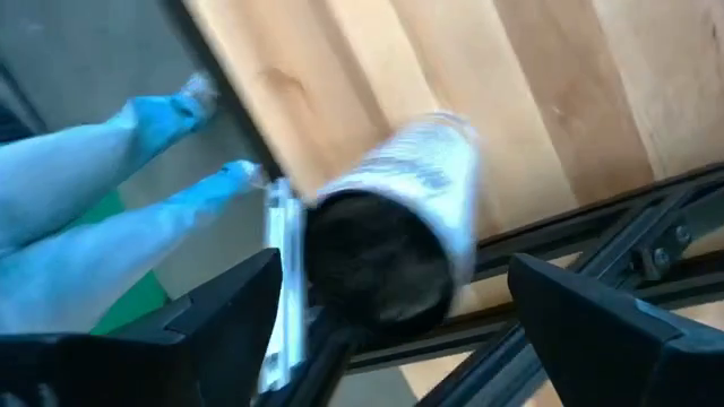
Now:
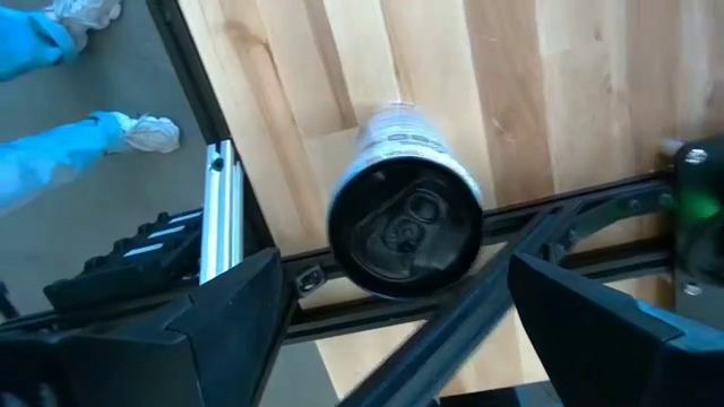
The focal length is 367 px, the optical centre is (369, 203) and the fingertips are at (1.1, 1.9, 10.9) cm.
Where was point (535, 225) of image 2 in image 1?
[625, 225]
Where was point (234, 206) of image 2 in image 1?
[296, 239]
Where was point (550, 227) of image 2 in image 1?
[644, 226]
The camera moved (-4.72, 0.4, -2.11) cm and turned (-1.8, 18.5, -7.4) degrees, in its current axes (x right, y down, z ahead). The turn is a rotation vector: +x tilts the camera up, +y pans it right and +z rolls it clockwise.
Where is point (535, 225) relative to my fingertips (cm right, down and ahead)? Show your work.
In image 1: (625, 225)
Lens distortion: small
Corrected for the turn = (625, 225) rotated by (1.8, -18.5, 7.4) degrees = (474, 232)
Shift in x = 474 - 535 = -61 px
Pixels from centre = 474 - 369 = 105 px
Depth = (focal length * move right - pixels from centre * move ahead) / shift = (367 * (-4.72) - 105 * (-2.11)) / (-61) = (-1732.24 - (-221.55)) / (-61) = -1510.69 / (-61) = 24.8 cm
Right of the camera = (x - centre x) * depth / focal length = (535 - 369) * 24.8 / 367 = 11.2 cm
Down from the camera = (y - centre y) * depth / focal length = (225 - 203) * 24.8 / 367 = 1.5 cm
From the fingertips = (right, down, depth) - fingertips = (11.2, 1.5, 24.8) - (1.1, 1.9, 10.9) = (10.1, -0.4, 13.9) cm
Is that point where the fingertips would close? no
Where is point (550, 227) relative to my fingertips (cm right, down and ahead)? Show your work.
In image 1: (644, 226)
Lens distortion: small
Corrected for the turn = (644, 226) rotated by (1.8, -18.5, 7.4) degrees = (487, 234)
Shift in x = 487 - 550 = -63 px
Pixels from centre = 487 - 369 = 118 px
Depth = (focal length * move right - pixels from centre * move ahead) / shift = (367 * (-4.72) - 118 * (-2.11)) / (-63) = (-1732.24 - (-248.98)) / (-63) = -1483.26 / (-63) = 23.5 cm
Right of the camera = (x - centre x) * depth / focal length = (550 - 369) * 23.5 / 367 = 11.6 cm
Down from the camera = (y - centre y) * depth / focal length = (227 - 203) * 23.5 / 367 = 1.5 cm
From the fingertips = (right, down, depth) - fingertips = (11.6, 1.5, 23.5) - (1.1, 1.9, 10.9) = (10.5, -0.4, 12.6) cm
Is that point where the fingertips would close? no
